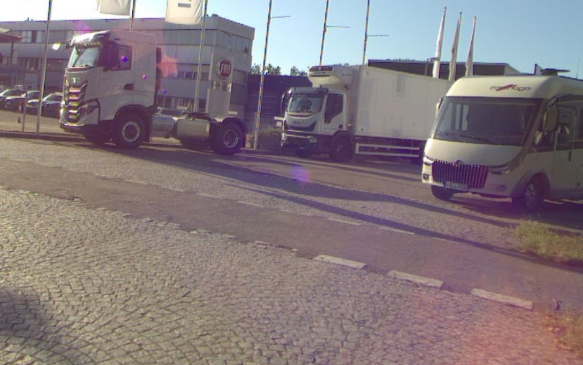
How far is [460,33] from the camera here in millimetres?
35398

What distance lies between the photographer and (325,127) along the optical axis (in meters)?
23.4

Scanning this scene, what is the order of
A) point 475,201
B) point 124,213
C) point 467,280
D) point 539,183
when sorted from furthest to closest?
point 475,201 > point 539,183 > point 124,213 > point 467,280

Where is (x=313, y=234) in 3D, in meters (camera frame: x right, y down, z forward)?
(0.25, 0.61, 7.79)

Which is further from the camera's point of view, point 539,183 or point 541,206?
point 541,206

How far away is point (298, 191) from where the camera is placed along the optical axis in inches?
471

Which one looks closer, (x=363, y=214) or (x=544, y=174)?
(x=363, y=214)

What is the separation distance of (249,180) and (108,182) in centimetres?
376

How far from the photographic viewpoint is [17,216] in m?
6.72

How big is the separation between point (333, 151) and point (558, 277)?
16.7 meters

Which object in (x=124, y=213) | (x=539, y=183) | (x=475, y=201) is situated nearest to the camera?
(x=124, y=213)

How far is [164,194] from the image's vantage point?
31.4 ft

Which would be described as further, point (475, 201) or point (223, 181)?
point (475, 201)

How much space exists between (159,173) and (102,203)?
4.19 metres

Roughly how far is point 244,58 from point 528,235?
6104 cm

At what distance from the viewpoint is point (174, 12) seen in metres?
22.6

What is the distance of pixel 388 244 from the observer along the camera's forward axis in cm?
769

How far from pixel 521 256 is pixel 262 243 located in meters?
3.37

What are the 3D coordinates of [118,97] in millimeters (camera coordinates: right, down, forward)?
(-5118, -2384, 17462)

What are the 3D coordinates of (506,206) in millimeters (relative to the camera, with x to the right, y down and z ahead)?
(4587, 455, 14167)

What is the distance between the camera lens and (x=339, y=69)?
78.4 ft

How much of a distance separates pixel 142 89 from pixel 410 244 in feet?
40.1

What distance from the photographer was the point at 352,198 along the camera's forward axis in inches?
479
